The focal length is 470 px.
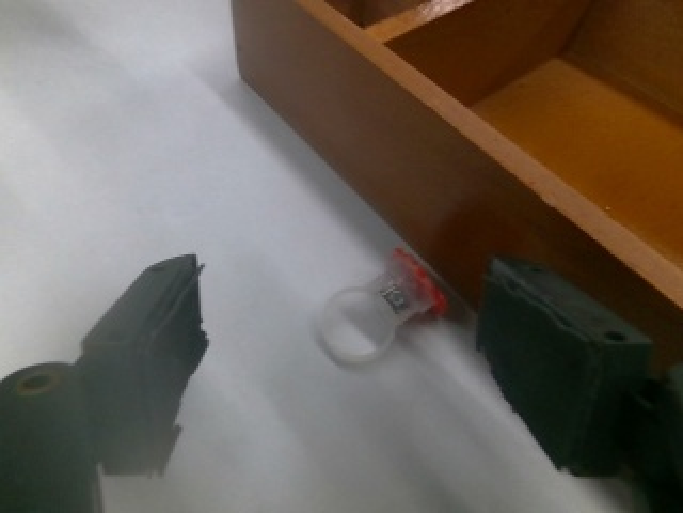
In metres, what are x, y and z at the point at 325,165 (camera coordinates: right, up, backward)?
(-0.006, 0.032, -0.164)

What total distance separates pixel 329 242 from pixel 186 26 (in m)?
0.131

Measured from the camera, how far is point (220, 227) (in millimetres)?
148

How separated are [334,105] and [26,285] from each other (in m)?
0.108

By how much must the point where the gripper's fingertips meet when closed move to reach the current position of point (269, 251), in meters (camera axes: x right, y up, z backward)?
(-0.021, 0.008, -0.032)

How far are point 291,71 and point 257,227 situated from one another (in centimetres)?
5.3

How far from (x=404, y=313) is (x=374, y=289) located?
0.013 m

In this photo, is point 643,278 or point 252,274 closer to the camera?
point 643,278

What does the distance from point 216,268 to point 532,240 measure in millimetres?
87

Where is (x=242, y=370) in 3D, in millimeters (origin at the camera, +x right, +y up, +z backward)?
(-27, -31, -124)

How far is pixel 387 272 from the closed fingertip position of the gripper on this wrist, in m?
0.023

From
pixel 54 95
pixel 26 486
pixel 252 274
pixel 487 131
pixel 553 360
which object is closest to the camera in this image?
pixel 26 486

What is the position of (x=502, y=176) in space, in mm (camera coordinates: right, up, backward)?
(34, 17, -103)

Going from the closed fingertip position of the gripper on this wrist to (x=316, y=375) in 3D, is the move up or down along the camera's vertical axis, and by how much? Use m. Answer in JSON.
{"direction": "down", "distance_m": 0.026}

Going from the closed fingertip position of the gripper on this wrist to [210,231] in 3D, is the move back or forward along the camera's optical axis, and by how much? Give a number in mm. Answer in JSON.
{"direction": "forward", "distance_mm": 34}

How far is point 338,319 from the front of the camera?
0.440ft

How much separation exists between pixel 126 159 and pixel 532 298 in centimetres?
14.1

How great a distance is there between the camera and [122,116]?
0.171 meters

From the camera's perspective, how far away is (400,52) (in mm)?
130

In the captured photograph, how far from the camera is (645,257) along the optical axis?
91 mm

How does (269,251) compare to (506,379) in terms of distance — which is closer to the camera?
(506,379)

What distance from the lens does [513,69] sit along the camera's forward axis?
18.4 cm

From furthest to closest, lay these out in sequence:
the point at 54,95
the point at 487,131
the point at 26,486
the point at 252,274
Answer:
1. the point at 54,95
2. the point at 252,274
3. the point at 487,131
4. the point at 26,486

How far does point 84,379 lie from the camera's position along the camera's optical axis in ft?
0.207

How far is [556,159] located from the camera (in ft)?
0.563

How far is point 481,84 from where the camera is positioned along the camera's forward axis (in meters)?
0.176

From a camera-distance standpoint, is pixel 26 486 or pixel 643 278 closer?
pixel 26 486
